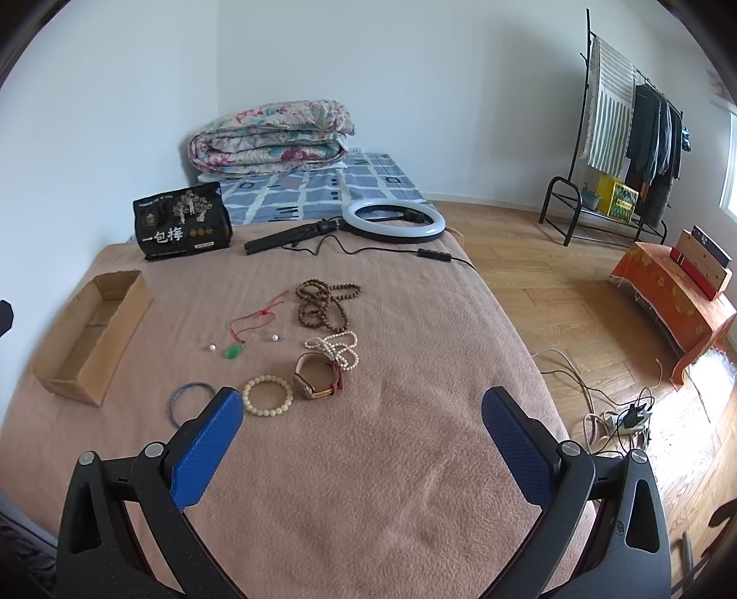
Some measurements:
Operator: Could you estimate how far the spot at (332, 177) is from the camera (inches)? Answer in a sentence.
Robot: The spot at (332, 177) has a depth from the camera of 40.7 in.
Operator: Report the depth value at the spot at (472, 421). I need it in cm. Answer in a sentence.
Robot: In this image, the depth of the spot at (472, 421) is roughly 28.7 cm.
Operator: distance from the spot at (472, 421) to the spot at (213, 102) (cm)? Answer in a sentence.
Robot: A straight line from the spot at (472, 421) to the spot at (213, 102) would be 182.9 cm long.
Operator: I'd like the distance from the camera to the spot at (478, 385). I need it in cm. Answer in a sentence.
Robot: The spot at (478, 385) sits 32.8 cm from the camera.
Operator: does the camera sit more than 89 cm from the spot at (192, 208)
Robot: No
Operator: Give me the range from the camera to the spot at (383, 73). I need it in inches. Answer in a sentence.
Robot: The spot at (383, 73) has a depth from the camera of 47.1 in.
